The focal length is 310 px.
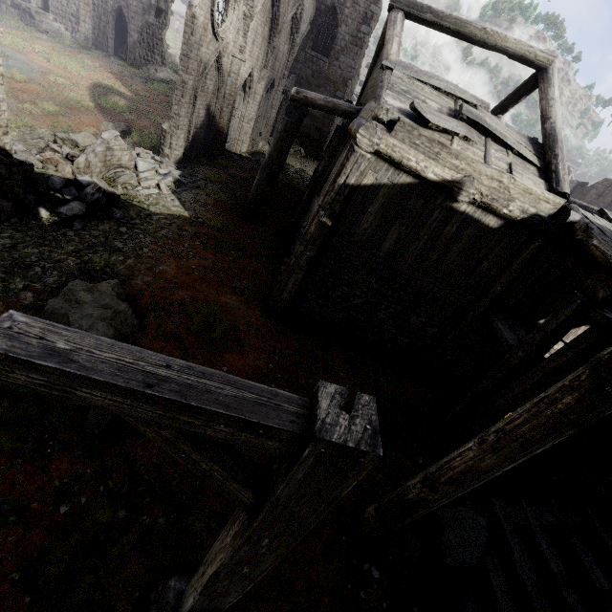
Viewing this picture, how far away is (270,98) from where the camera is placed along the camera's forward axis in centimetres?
1992

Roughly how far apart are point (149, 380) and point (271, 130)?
26733 mm

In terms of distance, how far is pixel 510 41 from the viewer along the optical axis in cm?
881

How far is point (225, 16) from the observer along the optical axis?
514 inches

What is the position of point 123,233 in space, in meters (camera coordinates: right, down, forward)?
(-5.23, -2.07, 8.78)

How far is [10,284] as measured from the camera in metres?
6.33

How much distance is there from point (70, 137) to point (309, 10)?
58.9 ft

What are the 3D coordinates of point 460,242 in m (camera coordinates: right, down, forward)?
(3.89, -1.60, 7.70)

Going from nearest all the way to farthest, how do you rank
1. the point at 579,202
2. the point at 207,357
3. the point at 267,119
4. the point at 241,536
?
the point at 241,536
the point at 207,357
the point at 579,202
the point at 267,119

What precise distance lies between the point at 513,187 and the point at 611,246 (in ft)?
7.26

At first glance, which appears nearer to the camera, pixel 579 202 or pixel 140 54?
pixel 579 202

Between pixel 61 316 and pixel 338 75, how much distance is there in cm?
2662

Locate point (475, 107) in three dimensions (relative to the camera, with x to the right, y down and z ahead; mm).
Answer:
(4268, -4990, 7695)

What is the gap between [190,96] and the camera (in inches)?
503

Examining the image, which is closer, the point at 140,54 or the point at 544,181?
the point at 544,181

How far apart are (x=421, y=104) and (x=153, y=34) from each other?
35050 millimetres

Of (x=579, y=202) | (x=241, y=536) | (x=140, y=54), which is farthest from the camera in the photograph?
(x=140, y=54)

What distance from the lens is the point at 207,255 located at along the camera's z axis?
9586 mm

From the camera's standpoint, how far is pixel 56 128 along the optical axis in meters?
14.1

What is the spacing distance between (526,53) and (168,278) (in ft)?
39.5

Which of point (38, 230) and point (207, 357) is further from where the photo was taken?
point (38, 230)

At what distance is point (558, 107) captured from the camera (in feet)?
26.9

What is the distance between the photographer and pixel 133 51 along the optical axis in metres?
27.0
